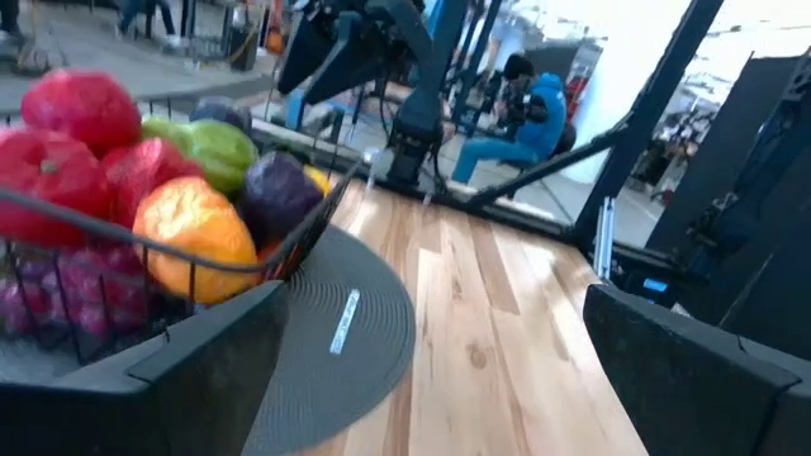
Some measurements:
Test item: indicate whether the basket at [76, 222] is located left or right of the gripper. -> Left.
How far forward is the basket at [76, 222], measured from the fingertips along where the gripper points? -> Around 0.087 m.
